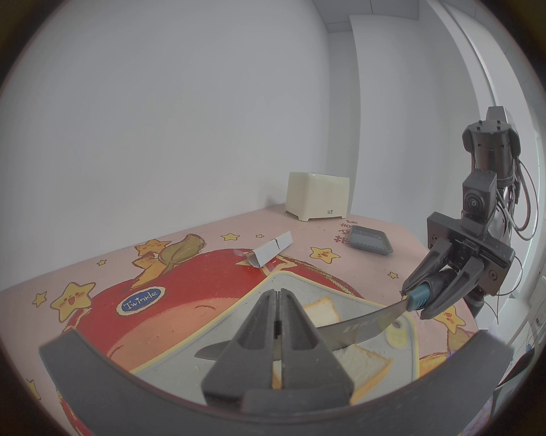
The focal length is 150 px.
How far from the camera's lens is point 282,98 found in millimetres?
532

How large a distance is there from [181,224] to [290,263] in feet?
0.84

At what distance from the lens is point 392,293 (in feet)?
0.51

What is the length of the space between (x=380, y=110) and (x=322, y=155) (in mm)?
495

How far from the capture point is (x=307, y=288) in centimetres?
17.2

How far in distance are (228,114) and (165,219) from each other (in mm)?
314

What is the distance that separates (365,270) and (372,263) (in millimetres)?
33

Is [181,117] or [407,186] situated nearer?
[181,117]

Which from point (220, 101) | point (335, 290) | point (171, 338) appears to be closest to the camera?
point (171, 338)

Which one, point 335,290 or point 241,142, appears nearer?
point 335,290

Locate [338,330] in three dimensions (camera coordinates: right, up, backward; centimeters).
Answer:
(3.4, -6.0, -6.3)

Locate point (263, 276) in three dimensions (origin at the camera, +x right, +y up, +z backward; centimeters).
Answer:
(-1.3, -8.1, -19.5)

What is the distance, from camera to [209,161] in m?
0.34

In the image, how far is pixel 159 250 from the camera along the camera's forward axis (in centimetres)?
21.9

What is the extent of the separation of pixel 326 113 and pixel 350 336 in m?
1.10

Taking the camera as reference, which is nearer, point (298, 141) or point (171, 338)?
point (171, 338)

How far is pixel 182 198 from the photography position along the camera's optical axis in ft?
0.98

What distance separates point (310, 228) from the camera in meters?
0.40

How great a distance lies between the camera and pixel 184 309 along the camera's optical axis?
124 mm

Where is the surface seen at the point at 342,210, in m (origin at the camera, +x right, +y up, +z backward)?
(0.246, 0.024, -0.501)

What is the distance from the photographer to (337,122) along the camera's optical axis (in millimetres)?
823

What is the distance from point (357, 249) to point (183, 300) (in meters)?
0.31

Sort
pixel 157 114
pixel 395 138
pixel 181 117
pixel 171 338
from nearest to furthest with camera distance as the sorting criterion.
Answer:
pixel 171 338 → pixel 157 114 → pixel 181 117 → pixel 395 138
